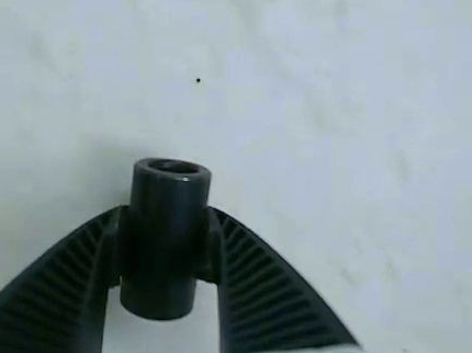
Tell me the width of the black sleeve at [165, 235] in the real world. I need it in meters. About 0.024 meters.
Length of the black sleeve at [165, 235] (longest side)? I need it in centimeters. About 3.8 centimeters.
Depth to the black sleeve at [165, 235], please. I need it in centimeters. About 11.4 centimeters.
